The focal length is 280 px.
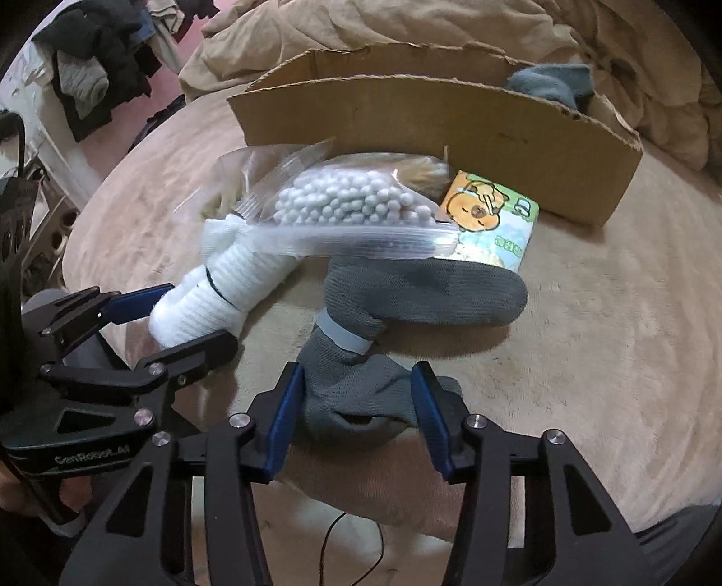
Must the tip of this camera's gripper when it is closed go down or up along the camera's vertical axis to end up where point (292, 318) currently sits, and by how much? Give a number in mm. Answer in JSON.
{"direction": "up", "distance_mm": 25}

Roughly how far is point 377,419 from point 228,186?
153 millimetres

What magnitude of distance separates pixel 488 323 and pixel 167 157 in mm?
424

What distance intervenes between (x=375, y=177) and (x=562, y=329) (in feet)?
0.372

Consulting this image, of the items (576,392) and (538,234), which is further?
(538,234)

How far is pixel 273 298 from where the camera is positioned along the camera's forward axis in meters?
0.147

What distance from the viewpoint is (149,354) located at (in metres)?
0.150

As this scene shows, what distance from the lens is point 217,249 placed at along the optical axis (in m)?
0.125

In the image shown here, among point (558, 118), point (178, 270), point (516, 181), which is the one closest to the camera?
point (558, 118)

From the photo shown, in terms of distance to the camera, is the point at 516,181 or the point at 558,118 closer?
the point at 558,118

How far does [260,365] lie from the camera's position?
5.28 inches

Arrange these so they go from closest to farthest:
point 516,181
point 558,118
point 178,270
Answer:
point 558,118, point 516,181, point 178,270

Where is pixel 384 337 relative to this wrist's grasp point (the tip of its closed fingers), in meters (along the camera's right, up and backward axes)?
(0.012, 0.017, 0.002)

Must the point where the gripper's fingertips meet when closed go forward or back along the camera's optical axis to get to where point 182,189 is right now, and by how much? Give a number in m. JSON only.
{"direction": "forward", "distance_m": 0.092}

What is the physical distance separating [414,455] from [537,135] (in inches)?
6.34

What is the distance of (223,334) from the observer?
0.122 metres

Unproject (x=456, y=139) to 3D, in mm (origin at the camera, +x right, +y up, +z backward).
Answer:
(52, 81, -121)

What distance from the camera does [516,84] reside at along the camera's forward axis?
0.137 meters

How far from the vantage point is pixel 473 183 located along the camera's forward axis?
0.120 m

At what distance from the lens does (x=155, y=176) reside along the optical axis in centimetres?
26.6

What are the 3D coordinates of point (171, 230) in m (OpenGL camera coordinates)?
(-0.157, 0.056, -0.194)

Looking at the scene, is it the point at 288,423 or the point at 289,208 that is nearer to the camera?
the point at 288,423

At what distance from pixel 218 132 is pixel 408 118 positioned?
28.9 cm

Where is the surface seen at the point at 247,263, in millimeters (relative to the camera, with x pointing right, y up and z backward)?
(-51, 15, -124)

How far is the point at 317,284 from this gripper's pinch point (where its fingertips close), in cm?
5.1

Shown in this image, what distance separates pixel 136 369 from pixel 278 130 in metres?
0.159

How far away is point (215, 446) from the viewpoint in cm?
6.1
